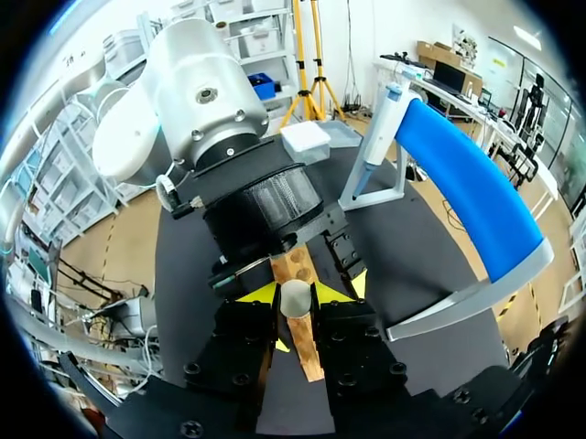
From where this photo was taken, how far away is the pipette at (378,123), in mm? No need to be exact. Roughly 218 mm.
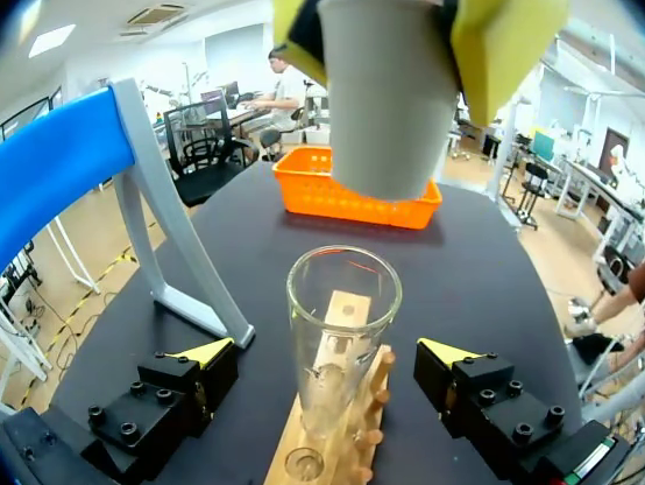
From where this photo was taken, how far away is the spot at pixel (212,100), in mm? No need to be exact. Roughly 1434 mm.
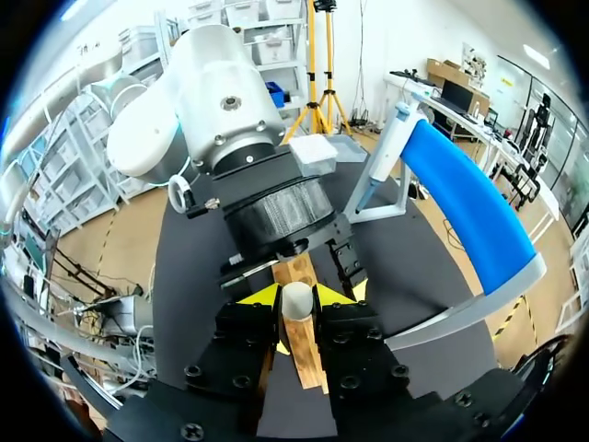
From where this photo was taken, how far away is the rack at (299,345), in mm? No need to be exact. Roughly 260 mm.
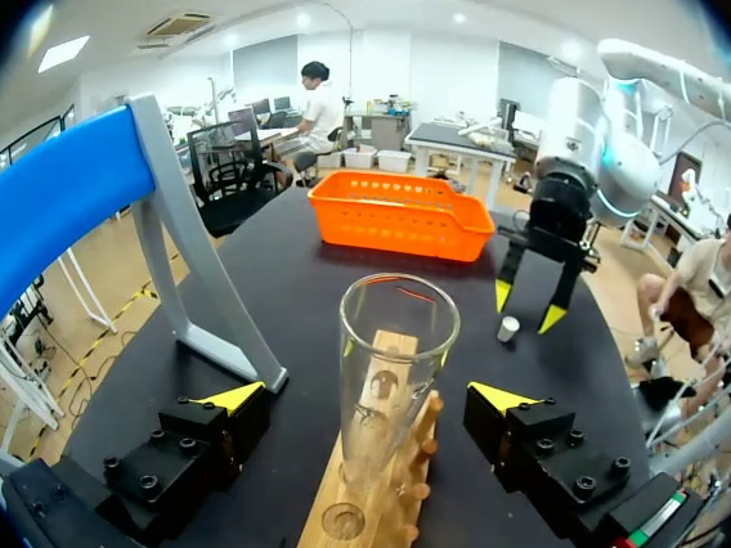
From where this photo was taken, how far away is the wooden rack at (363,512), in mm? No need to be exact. Roughly 134 mm.
